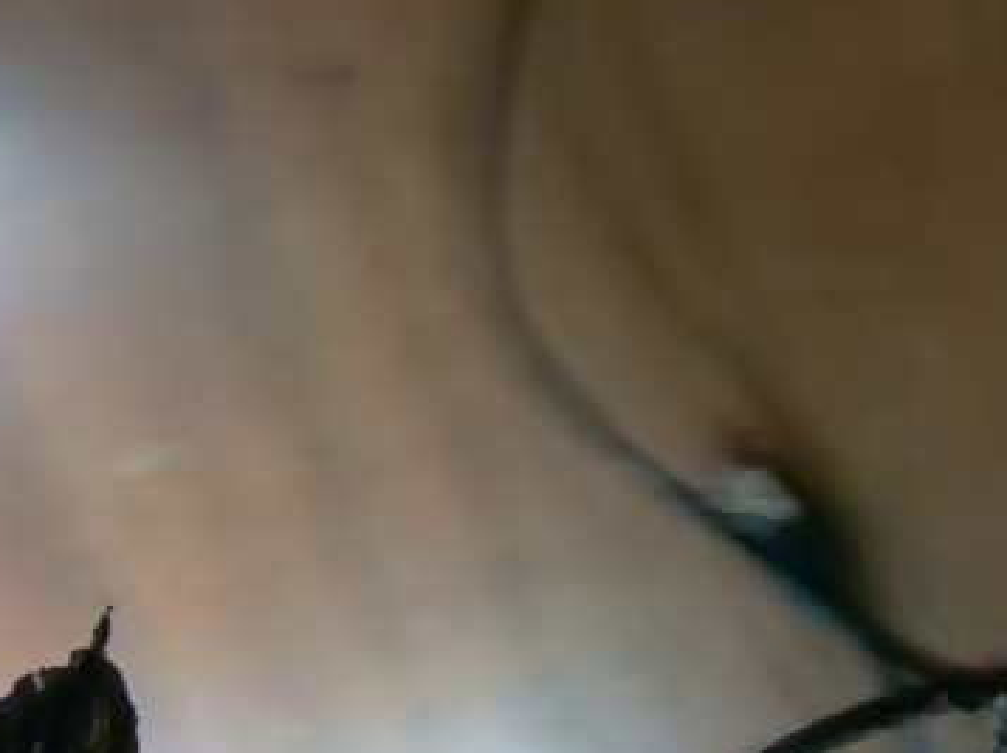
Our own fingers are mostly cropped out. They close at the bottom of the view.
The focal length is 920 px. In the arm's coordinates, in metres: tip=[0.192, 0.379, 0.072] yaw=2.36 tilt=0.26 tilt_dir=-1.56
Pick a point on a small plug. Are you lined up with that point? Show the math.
Small plug: pixel (771, 506)
Where the gripper would land: (667, 457)
Offset right in the image ≈ 0.020 m
Offset up in the image ≈ -0.009 m
Image right, in the arm's axes = (cos(yaw), sin(yaw)) = (cos(2.36), sin(2.36)) = (-0.710, 0.704)
Image up, in the arm's axes = (-sin(yaw), cos(yaw)) = (-0.704, -0.710)
Move = offset right * image right + offset up * image up = 0.020 * (-0.710, 0.704) + (-0.009) * (-0.704, -0.710) = (-0.008, 0.020) m
Goal = tip + move = (0.192, 0.379) + (-0.008, 0.020) = (0.184, 0.399) m
Distance to move = sqrt((-0.008)^2 + 0.020^2) = 0.022 m
Lined up (within 0.02 m)? 0.022 >= 0.02, so no
